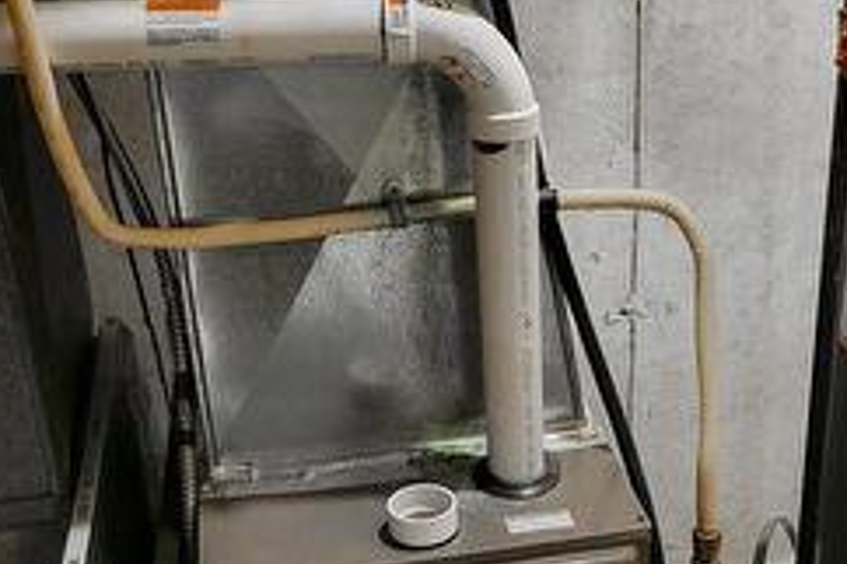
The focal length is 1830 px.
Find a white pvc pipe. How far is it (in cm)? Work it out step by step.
Location: (509, 310)
Edges: (502, 145), (519, 485)
Apparent size = √((519 − 502)² + (485 − 145)²) = 340 px
Real size ≈ 34.8 cm
Depth = focal length × real size / apparent size = 1830 × 34.8 / 340 = 187.3 cm
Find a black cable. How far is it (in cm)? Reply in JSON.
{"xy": [600, 373], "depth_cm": 208.4}
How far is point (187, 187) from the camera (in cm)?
191.2
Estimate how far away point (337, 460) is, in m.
1.996
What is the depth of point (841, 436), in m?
2.206
